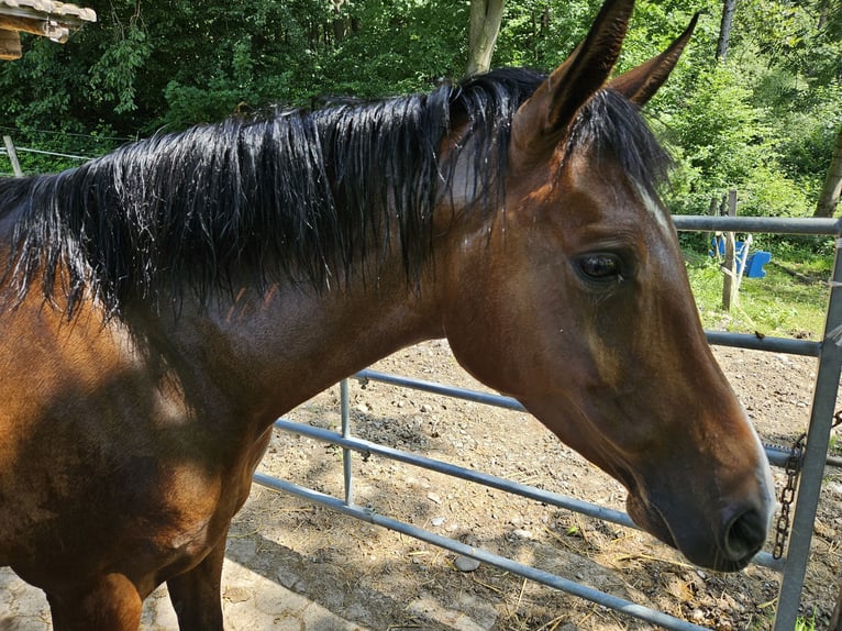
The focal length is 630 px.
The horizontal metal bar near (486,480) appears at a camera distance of 4.6 feet.
